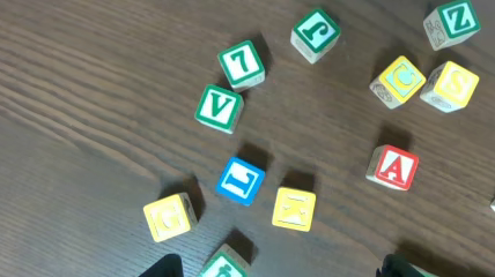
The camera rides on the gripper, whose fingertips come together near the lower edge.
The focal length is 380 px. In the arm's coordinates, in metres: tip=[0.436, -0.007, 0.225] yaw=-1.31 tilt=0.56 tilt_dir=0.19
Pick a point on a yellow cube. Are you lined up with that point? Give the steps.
Yellow cube: pixel (294, 201)
Spot straight below the gripper: (264, 210)
Error right in the image ≈ 0.022 m
Error up in the image ≈ 0.011 m
Image right, in the arm's axes = (cos(yaw), sin(yaw)) = (cos(-1.31), sin(-1.31)) = (0.258, -0.966)
Image up, in the arm's axes = (-sin(yaw), cos(yaw)) = (0.966, 0.258)
Move = error right * image right + error up * image up = 0.022 * (0.258, -0.966) + 0.011 * (0.966, 0.258) = (0.016, -0.018) m
Target = tip + move = (0.436, -0.007) + (0.016, -0.018) = (0.452, -0.025) m
Length of the move = sqrt(0.016^2 + (-0.018)^2) = 0.024 m
Lined up (within 0.02 m)? 0.024 >= 0.02, so no
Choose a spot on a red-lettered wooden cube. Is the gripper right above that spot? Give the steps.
Red-lettered wooden cube: pixel (392, 167)
Spot straight below the gripper: (264, 210)
Error right in the image ≈ 0.101 m
Error up in the image ≈ 0.037 m
Image right, in the arm's axes = (cos(yaw), sin(yaw)) = (cos(-1.31), sin(-1.31)) = (0.258, -0.966)
Image up, in the arm's axes = (-sin(yaw), cos(yaw)) = (0.966, 0.258)
Move = error right * image right + error up * image up = 0.101 * (0.258, -0.966) + 0.037 * (0.966, 0.258) = (0.062, -0.088) m
Target = tip + move = (0.436, -0.007) + (0.062, -0.088) = (0.498, -0.095) m
Length of the move = sqrt(0.062^2 + (-0.088)^2) = 0.108 m
Lined up (within 0.02 m)? 0.108 >= 0.02, so no
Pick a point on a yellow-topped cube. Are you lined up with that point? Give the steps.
Yellow-topped cube: pixel (399, 81)
Spot straight below the gripper: (264, 210)
Error right in the image ≈ 0.108 m
Error up in the image ≈ 0.108 m
Image right, in the arm's axes = (cos(yaw), sin(yaw)) = (cos(-1.31), sin(-1.31)) = (0.258, -0.966)
Image up, in the arm's axes = (-sin(yaw), cos(yaw)) = (0.966, 0.258)
Move = error right * image right + error up * image up = 0.108 * (0.258, -0.966) + 0.108 * (0.966, 0.258) = (0.132, -0.076) m
Target = tip + move = (0.436, -0.007) + (0.132, -0.076) = (0.568, -0.083) m
Length of the move = sqrt(0.132^2 + (-0.076)^2) = 0.152 m
Lined up (within 0.02 m)? 0.152 >= 0.02, so no
